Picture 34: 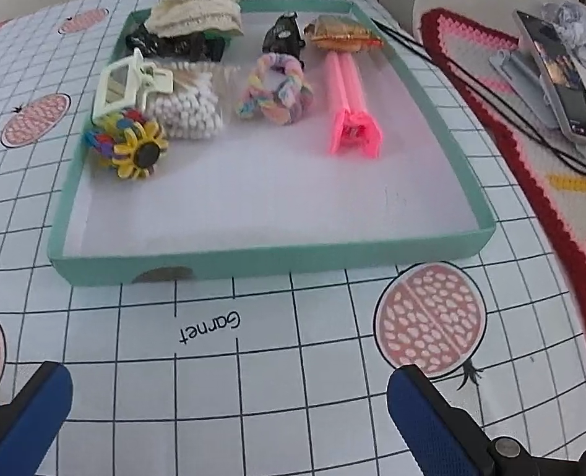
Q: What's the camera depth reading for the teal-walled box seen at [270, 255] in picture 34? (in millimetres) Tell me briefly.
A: Roughly 170 mm from the viewpoint.
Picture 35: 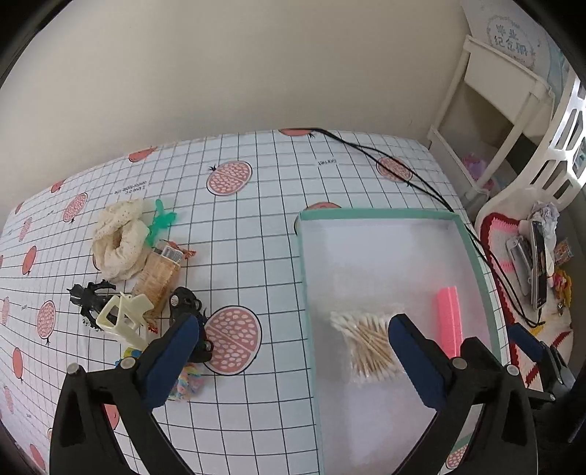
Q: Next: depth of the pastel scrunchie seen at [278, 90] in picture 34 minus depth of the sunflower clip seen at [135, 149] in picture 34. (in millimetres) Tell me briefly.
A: About 43 mm further away.
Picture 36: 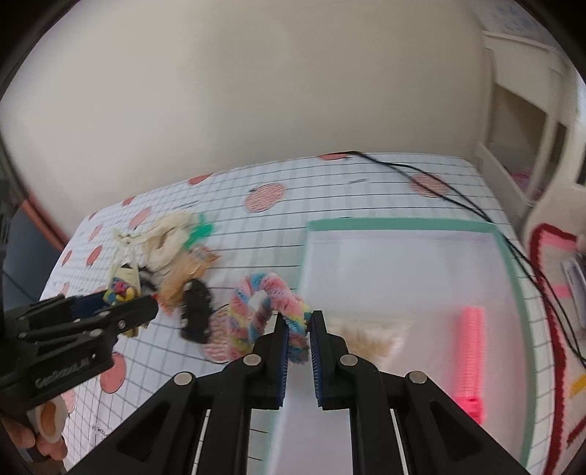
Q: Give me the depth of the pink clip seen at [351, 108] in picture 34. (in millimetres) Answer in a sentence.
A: The pink clip seen at [351, 108] in picture 34 sits about 233 mm away.
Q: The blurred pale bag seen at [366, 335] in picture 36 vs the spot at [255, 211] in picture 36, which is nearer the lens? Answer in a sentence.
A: The closer one is the blurred pale bag seen at [366, 335] in picture 36.
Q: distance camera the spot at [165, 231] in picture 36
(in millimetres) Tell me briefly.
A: Maybe 285 mm.
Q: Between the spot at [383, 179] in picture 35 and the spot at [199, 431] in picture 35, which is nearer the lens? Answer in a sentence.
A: The spot at [199, 431] in picture 35 is nearer the lens.
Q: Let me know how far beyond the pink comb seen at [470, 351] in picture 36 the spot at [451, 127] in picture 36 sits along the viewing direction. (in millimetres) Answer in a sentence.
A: That's about 193 mm.
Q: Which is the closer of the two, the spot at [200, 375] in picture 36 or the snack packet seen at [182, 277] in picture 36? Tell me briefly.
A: the spot at [200, 375] in picture 36
